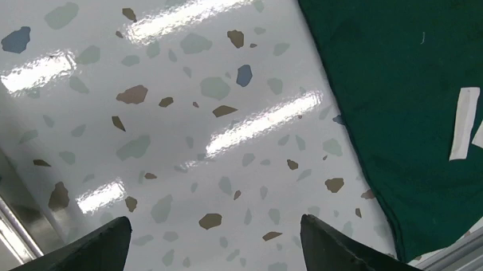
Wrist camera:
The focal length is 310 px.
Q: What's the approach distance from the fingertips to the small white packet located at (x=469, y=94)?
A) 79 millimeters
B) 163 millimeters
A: B
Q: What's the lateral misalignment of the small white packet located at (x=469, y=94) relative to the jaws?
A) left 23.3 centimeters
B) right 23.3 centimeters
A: B
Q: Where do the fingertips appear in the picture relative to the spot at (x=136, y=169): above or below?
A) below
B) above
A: A
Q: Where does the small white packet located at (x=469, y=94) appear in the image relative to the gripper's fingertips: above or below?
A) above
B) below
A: A
